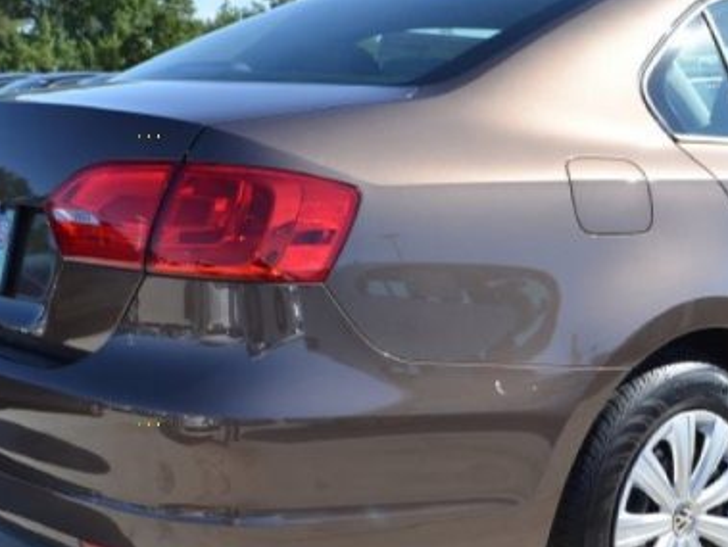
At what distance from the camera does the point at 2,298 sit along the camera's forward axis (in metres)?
2.75

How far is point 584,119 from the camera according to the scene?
9.13ft

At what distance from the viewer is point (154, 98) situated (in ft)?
8.99

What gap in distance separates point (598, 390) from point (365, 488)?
0.55m

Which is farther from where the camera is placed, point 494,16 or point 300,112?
point 494,16

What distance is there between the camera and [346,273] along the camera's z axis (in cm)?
240

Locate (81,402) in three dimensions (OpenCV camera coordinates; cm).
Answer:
(-51, 24, 248)

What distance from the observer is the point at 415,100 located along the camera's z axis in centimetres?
264

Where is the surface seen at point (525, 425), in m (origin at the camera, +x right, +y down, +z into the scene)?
(0.32, 0.30, 2.58)

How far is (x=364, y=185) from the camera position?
244 centimetres

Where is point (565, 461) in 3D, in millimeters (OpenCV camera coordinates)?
(411, 385, 2664)

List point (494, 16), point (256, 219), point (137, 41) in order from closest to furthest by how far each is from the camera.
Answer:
point (256, 219)
point (494, 16)
point (137, 41)

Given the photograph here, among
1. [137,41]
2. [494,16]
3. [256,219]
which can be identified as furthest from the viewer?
[137,41]

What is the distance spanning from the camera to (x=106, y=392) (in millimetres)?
2447

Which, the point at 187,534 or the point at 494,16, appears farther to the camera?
the point at 494,16

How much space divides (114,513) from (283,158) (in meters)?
0.71

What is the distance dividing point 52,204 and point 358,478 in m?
0.78

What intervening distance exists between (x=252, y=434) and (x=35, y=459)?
19.9 inches

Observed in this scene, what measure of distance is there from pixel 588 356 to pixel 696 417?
426mm

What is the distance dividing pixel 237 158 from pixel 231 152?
0.6 inches

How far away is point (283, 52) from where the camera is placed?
3228 mm

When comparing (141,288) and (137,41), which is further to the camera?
(137,41)

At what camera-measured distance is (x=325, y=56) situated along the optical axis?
3.12m
